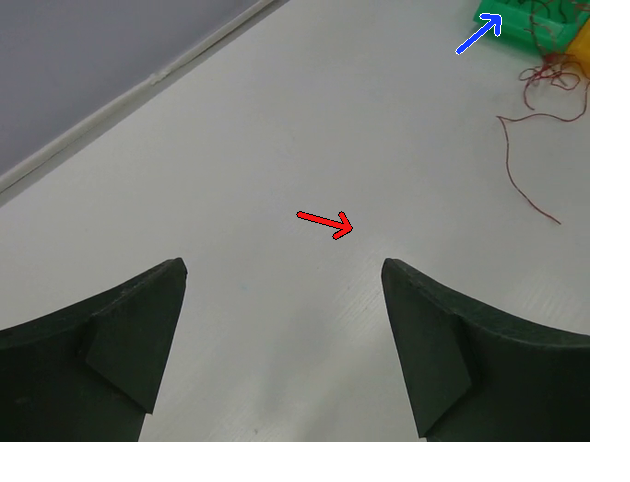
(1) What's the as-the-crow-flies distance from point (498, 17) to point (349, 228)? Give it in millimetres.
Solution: About 351 millimeters
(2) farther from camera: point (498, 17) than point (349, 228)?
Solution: Yes
